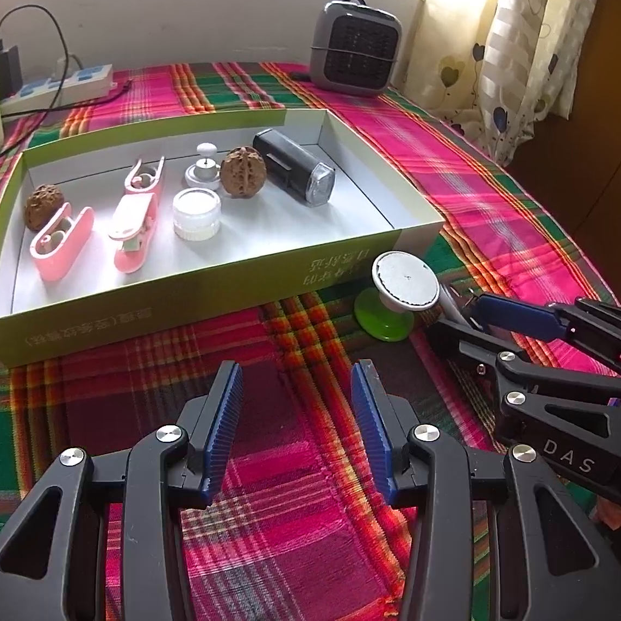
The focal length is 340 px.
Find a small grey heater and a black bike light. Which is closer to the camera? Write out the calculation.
Small grey heater: at (355, 45), depth ~ 34.6 cm
Black bike light: at (309, 178), depth ~ 19.8 cm
Comparison: 19.8 < 34.6
Answer: black bike light
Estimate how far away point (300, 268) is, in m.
0.15
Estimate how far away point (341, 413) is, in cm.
13.3
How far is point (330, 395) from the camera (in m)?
0.14
